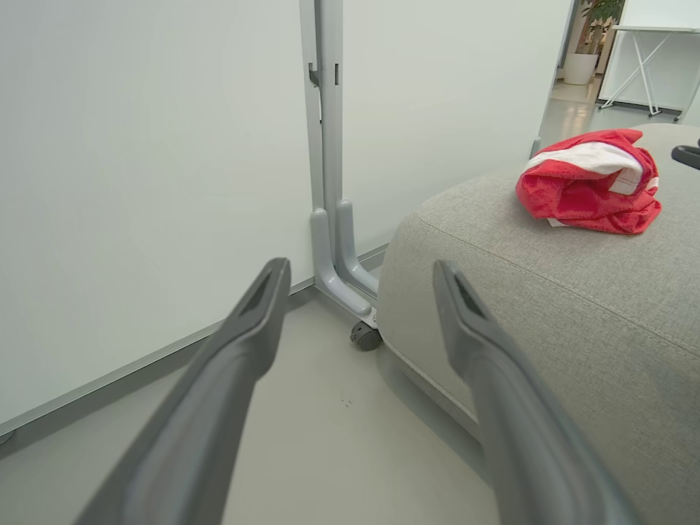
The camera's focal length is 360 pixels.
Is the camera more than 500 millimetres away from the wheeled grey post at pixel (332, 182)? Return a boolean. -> true
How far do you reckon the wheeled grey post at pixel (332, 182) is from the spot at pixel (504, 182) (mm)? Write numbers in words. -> three hundred thirty-four millimetres
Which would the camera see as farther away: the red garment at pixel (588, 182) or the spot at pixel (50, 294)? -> the spot at pixel (50, 294)
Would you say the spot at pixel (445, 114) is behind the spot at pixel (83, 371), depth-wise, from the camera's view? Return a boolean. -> true
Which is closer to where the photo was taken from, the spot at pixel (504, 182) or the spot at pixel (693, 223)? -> the spot at pixel (693, 223)
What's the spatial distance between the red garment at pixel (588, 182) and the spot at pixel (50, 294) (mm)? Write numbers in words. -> six hundred seventy-three millimetres
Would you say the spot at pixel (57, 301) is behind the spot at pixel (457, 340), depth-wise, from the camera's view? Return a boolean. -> true
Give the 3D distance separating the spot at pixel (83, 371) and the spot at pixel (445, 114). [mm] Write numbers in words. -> eight hundred ninety-two millimetres
